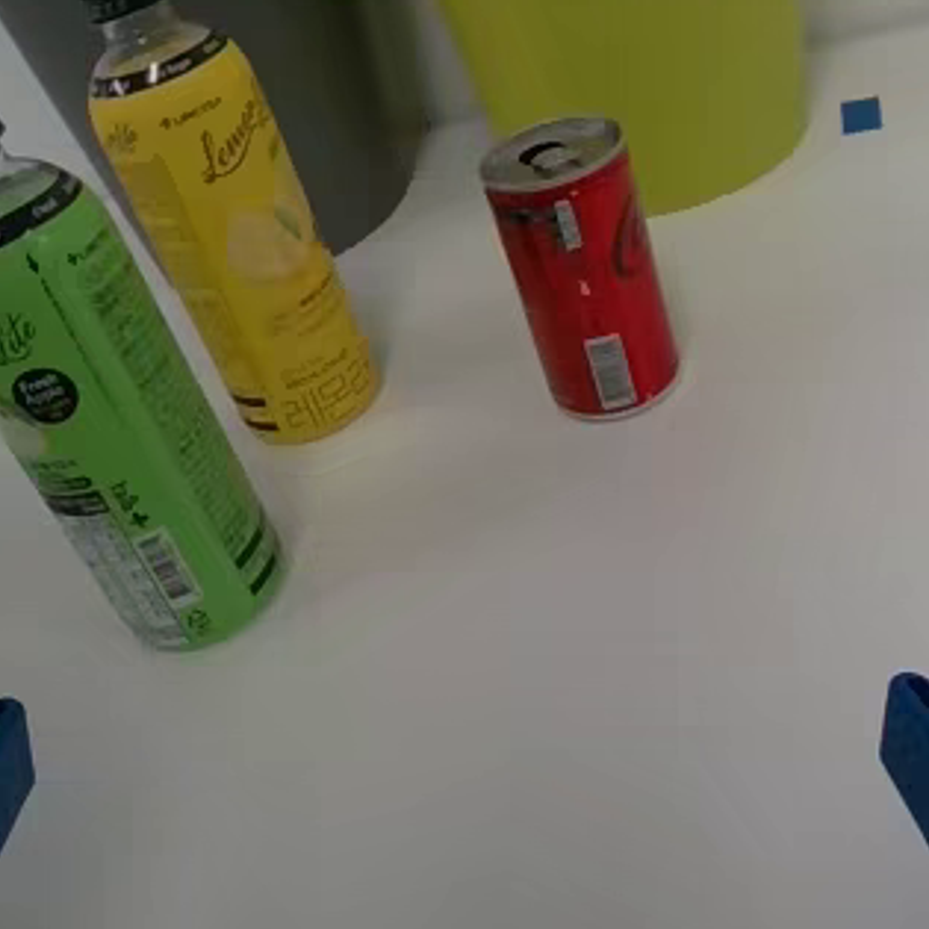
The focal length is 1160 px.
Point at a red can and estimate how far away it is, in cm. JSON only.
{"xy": [567, 216], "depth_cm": 39.3}
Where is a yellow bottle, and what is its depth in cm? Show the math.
Pixel: (190, 131)
Opposite edges: (143, 226), (288, 154)
Apparent size = √((288 − 143)² + (226 − 154)²) = 162 px
Actual size ≈ 6.3 cm
Depth = focal length × actual size / apparent size = 1160 × 6.3 / 162 = 45.1 cm
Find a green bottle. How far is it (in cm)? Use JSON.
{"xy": [28, 287], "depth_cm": 32.9}
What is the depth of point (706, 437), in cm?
42.0
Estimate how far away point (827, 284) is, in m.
0.47
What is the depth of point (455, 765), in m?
0.34
